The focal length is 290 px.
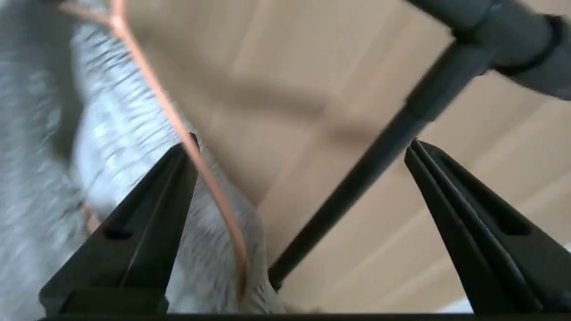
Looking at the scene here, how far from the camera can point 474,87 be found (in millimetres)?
438

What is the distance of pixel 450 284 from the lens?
86.6 cm

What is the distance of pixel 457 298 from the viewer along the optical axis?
3.025ft

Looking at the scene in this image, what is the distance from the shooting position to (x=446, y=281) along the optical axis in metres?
0.849
